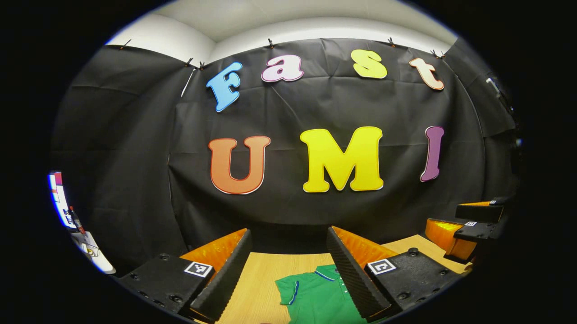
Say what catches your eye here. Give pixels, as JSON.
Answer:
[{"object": "shirt", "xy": [315, 297]}]

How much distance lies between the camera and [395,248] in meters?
0.375

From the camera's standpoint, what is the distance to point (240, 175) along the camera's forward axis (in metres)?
0.437
